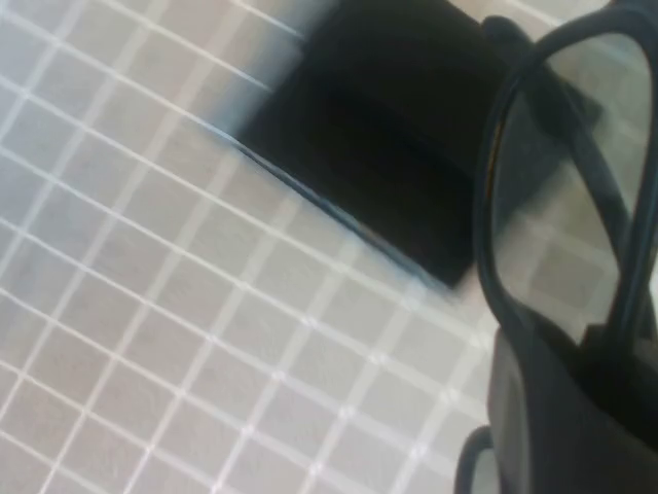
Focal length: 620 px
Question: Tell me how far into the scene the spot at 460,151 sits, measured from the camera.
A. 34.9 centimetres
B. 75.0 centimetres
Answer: A. 34.9 centimetres

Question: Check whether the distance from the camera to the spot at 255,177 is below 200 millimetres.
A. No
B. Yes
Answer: A. No

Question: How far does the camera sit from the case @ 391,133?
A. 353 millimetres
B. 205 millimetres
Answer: A. 353 millimetres

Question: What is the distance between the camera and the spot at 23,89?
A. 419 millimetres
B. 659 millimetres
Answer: A. 419 millimetres

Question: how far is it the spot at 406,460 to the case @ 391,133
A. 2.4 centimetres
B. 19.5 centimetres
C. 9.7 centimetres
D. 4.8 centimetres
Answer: B. 19.5 centimetres

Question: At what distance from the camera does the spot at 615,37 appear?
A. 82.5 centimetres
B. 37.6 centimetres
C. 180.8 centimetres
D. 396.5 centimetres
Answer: B. 37.6 centimetres

